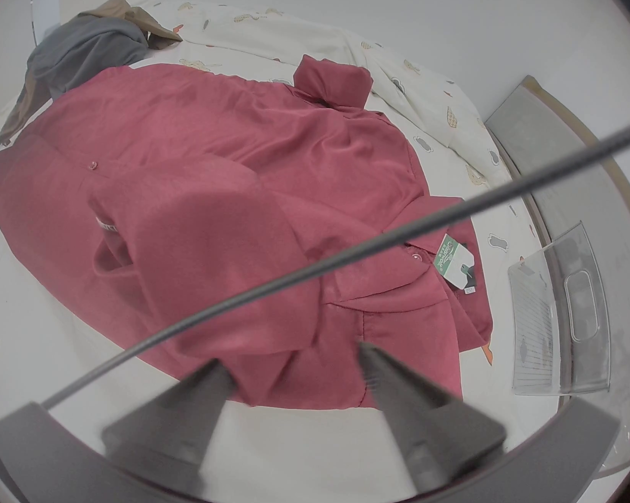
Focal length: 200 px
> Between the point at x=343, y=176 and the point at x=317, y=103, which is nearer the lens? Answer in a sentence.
The point at x=343, y=176 is closer to the camera.
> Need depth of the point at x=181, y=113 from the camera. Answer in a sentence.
It's roughly 17.1 cm from the lens.
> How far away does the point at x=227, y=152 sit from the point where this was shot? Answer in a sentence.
The camera is 16.9 cm from the point at x=227, y=152.
